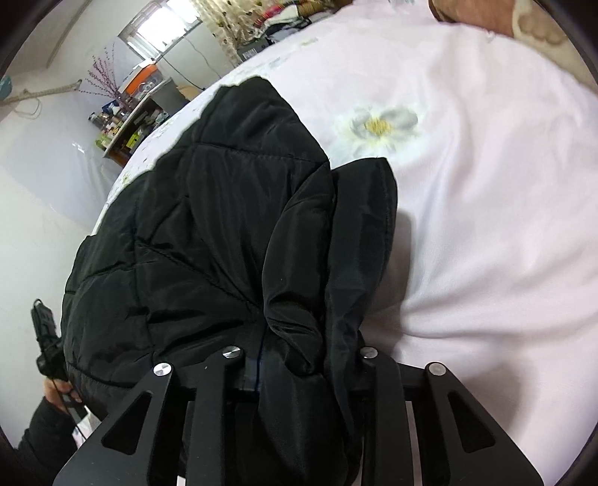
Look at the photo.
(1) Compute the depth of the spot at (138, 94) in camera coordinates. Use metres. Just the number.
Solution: 1.191
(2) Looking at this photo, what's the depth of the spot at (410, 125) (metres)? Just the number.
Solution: 0.169
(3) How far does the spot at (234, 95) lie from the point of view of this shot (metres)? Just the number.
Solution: 0.129
